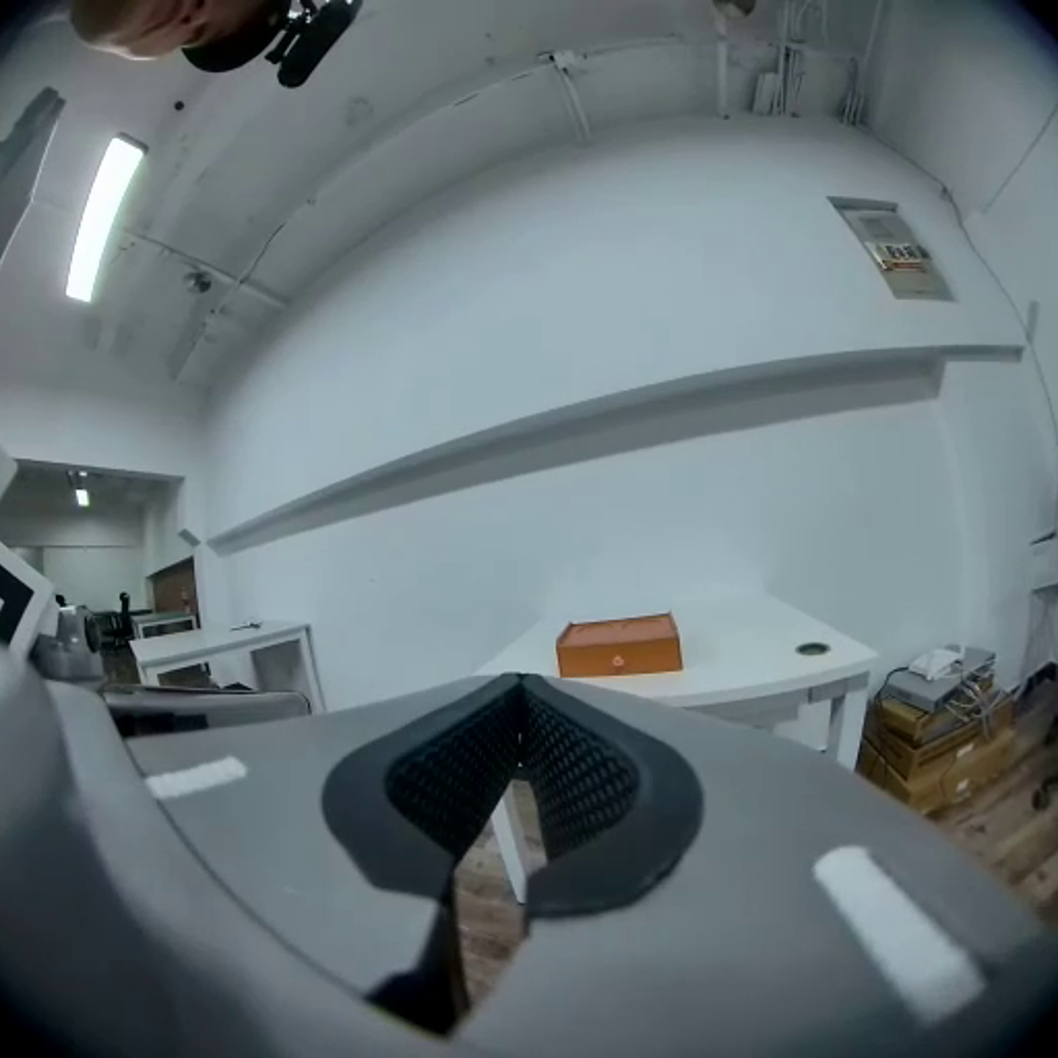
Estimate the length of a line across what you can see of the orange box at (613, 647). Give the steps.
True size ≈ 23.9 cm
Edge pixels: (557, 654), (679, 641)
Size in pixels = √((679 - 557)² + (654 - 641)²) = 123 px
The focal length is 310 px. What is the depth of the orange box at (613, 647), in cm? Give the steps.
Distance from the camera = focal length × true size / size in pixels = 310 × 23.9 / 123 = 60.2 cm
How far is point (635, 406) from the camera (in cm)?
109.4
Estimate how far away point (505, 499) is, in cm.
127.3
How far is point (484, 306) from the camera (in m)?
1.162
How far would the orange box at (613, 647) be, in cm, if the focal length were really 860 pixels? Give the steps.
Distance from the camera = focal length × true size / size in pixels = 860 × 23.9 / 123 = 167.1 cm
